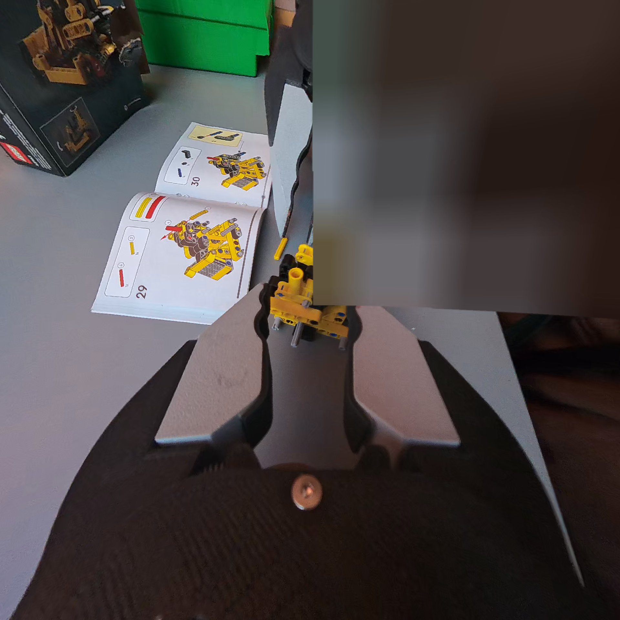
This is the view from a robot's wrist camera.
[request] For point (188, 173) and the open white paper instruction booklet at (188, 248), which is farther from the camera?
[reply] Probably point (188, 173).
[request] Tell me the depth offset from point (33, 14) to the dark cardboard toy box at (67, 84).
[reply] 3 cm.
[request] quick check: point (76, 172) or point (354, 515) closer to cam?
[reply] Looks like point (354, 515).
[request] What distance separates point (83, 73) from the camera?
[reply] It's 22 cm away.
